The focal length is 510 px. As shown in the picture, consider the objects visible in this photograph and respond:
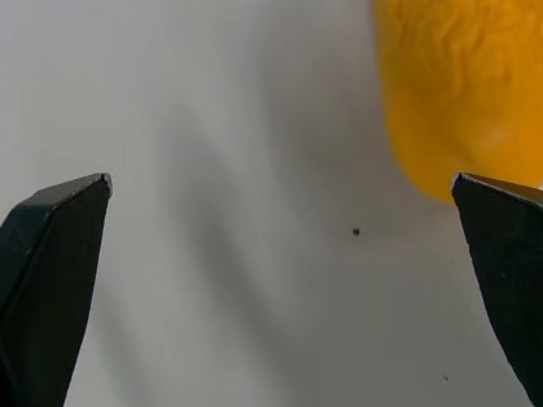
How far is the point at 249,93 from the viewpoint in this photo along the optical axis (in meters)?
0.192

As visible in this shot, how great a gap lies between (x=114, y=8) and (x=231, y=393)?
165mm

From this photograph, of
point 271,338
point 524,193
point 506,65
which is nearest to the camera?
point 524,193

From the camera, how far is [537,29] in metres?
0.124

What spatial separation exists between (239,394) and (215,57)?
124mm

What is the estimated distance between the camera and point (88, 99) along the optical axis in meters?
0.211

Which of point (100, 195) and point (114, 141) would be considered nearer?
point (100, 195)

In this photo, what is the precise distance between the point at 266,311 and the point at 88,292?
9.5cm

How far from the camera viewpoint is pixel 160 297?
0.607ft

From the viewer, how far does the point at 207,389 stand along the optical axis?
174 mm

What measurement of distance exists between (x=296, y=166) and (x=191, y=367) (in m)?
0.078

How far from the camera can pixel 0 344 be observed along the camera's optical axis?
59 mm

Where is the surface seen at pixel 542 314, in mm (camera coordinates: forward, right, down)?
(78, 40, 16)

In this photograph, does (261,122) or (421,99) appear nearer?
(421,99)

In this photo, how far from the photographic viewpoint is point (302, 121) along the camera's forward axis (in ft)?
0.603

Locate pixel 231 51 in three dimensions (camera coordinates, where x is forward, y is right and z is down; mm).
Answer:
(197, -16, -60)

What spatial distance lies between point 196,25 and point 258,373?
0.135 metres

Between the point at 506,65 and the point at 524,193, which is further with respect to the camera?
the point at 506,65

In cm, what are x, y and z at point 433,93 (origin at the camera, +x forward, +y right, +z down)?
(13.0, 4.1, -2.8)

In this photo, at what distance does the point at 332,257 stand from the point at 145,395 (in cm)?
8.0

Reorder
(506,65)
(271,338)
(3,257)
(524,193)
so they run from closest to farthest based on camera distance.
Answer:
1. (3,257)
2. (524,193)
3. (506,65)
4. (271,338)

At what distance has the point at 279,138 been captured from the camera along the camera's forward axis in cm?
18.5

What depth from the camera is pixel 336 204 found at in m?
0.175
